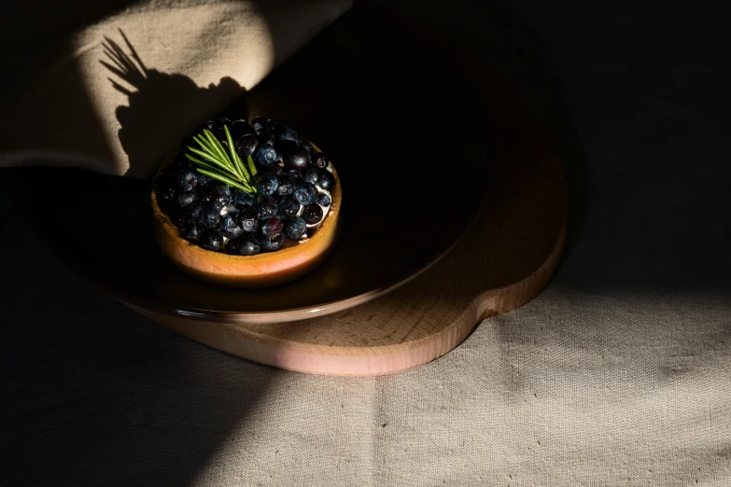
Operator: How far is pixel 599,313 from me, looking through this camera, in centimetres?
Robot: 65.8 centimetres
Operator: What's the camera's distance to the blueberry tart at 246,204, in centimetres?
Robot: 58.3 centimetres
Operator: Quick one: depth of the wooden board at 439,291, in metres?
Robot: 0.615 metres
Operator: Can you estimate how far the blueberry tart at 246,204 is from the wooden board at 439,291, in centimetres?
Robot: 10.7 centimetres
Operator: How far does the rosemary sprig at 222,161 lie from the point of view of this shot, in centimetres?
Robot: 58.5 centimetres
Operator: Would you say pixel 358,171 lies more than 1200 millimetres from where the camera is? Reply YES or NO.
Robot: NO
